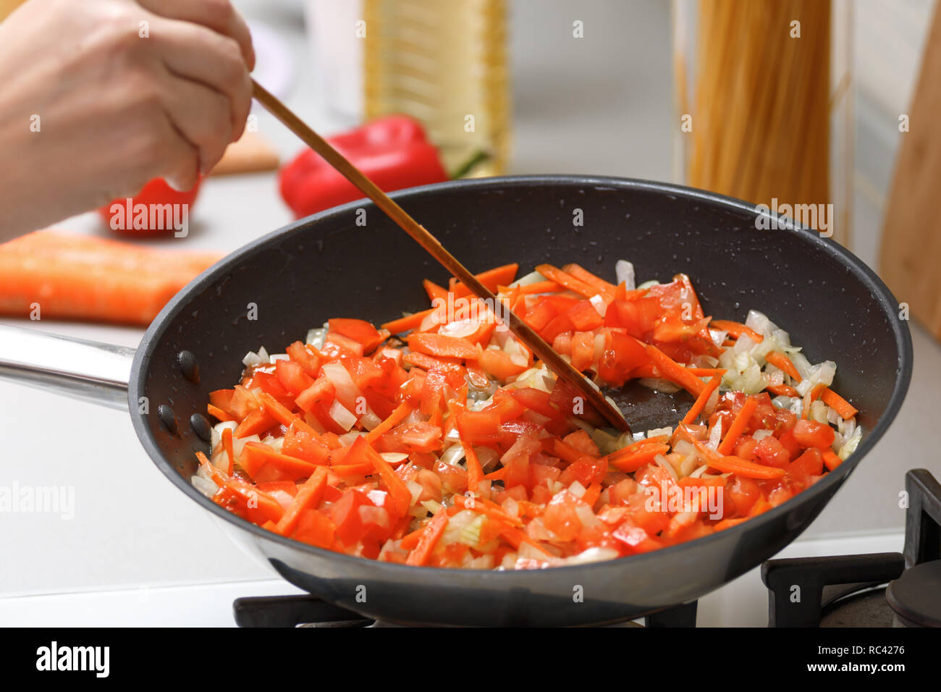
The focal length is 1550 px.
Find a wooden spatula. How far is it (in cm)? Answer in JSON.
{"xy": [444, 259], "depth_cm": 53.0}
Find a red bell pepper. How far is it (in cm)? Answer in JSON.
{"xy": [370, 155], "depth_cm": 94.1}
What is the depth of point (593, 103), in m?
1.073
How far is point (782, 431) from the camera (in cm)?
56.5
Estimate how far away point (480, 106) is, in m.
0.948
